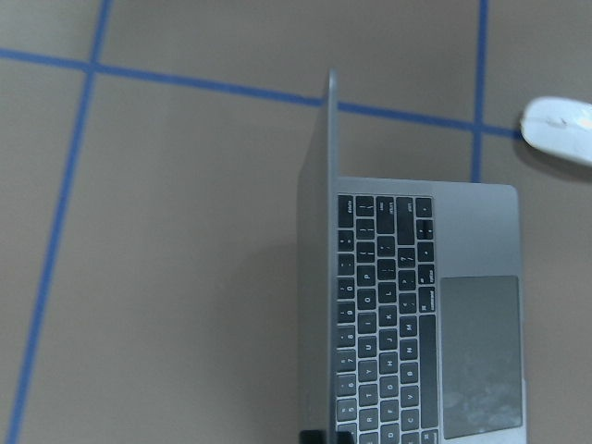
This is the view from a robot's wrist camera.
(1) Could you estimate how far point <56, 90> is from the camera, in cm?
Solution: approximately 42 centimetres
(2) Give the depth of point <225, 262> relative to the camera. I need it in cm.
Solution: approximately 40 centimetres
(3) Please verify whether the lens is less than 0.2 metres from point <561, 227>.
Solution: no
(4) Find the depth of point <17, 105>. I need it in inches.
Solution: approximately 16 inches
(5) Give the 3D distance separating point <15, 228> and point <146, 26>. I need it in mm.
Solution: approximately 234 millimetres
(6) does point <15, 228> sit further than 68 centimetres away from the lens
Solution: no
